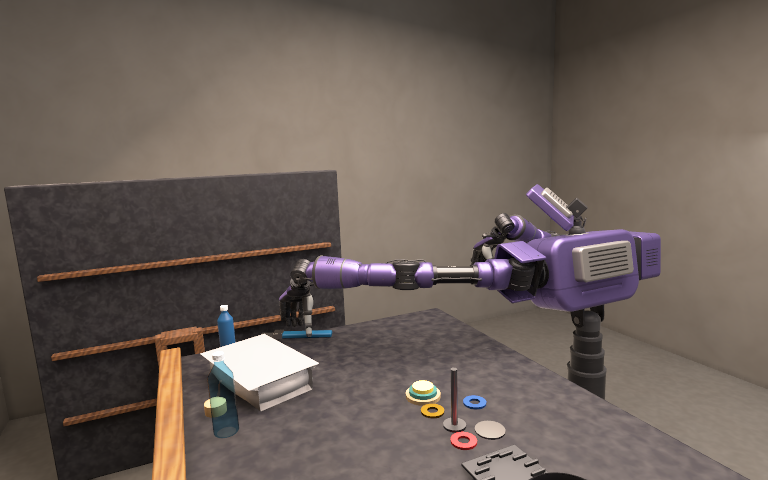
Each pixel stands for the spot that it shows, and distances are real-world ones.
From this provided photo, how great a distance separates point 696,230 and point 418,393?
113.74 inches

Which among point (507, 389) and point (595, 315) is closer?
point (507, 389)

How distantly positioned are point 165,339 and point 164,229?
568 millimetres

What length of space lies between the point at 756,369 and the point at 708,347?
31.7cm

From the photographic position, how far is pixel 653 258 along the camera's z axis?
2.213 m

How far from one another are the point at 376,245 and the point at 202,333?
180.3 cm

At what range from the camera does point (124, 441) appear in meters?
2.492

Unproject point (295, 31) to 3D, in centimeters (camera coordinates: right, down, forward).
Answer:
(-65.5, -154.2, 343.6)

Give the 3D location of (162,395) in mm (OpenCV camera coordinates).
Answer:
(-770, 541, 1615)

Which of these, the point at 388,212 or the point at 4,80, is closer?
the point at 4,80

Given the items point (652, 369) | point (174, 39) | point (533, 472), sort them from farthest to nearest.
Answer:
point (652, 369)
point (174, 39)
point (533, 472)

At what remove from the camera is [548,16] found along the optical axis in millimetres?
4340

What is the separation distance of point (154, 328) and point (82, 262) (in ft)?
1.581

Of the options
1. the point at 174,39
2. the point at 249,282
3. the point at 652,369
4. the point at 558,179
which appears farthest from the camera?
the point at 558,179

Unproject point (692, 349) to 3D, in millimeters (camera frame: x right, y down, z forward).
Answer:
(2335, 829, 3516)

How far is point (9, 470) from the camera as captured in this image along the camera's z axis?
8.386ft

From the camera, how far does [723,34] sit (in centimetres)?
309.0

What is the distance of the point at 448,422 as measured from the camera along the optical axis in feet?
4.704

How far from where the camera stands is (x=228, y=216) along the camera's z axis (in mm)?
2537

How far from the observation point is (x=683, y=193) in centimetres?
344.9

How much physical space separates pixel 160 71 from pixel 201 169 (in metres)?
0.687

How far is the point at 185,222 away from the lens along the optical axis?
8.048 feet

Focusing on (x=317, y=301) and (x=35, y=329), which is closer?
(x=35, y=329)
